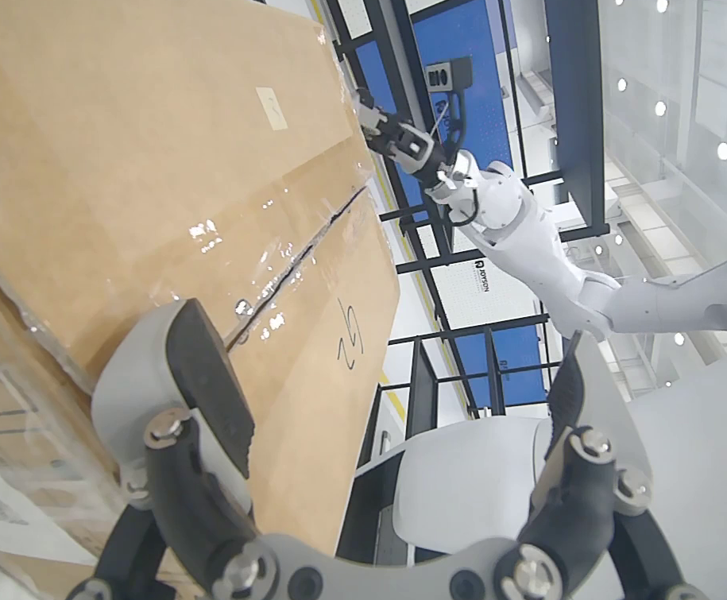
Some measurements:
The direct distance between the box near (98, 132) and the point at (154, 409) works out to 8.1 cm.
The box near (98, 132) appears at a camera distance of 11.0 cm.
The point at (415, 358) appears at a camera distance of 168.9 cm.
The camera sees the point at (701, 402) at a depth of 34.3 cm.
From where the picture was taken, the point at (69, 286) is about 9.6 cm away.
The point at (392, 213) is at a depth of 126.4 cm.
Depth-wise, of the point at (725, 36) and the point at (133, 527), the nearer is the point at (133, 527).
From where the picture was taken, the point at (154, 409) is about 8.6 cm away.
